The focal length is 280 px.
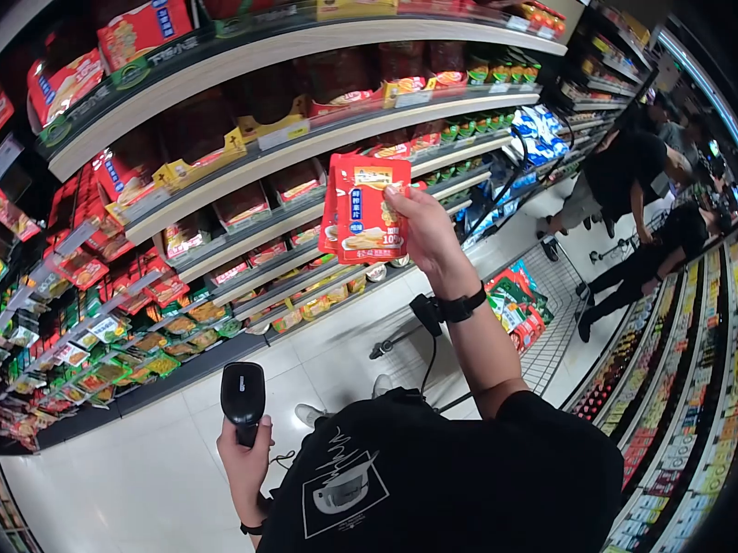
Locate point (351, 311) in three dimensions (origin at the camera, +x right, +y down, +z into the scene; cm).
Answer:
(-9.9, 20.0, 159.7)

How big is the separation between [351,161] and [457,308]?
10.46 inches

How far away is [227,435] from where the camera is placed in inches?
12.75

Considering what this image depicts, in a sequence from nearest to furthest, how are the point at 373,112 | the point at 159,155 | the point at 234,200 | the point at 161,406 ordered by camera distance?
the point at 159,155, the point at 373,112, the point at 234,200, the point at 161,406

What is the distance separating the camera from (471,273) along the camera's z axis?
394mm

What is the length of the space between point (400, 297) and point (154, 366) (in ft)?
4.46

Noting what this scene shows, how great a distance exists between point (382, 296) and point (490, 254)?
3.318 feet

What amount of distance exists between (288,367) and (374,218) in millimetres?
1290

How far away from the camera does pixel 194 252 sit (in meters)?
0.56

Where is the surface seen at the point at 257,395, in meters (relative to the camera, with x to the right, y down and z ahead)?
(-0.153, 0.166, 0.345)

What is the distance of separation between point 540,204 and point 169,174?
2782 mm

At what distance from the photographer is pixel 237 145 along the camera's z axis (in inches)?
15.77

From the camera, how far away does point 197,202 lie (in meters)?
0.41

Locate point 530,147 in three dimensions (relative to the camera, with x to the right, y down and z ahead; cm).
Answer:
(69.9, -54.5, 97.2)

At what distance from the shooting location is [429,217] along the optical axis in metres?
0.38

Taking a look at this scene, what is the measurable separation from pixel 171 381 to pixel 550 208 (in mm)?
3300

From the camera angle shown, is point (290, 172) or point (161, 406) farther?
point (161, 406)

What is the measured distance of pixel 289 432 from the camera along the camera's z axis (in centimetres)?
127.5

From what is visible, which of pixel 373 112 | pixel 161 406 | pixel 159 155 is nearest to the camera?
pixel 159 155

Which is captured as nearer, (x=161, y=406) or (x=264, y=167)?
(x=264, y=167)

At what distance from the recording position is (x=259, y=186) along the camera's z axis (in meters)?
0.60

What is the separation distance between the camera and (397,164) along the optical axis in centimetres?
40.2

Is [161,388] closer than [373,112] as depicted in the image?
No
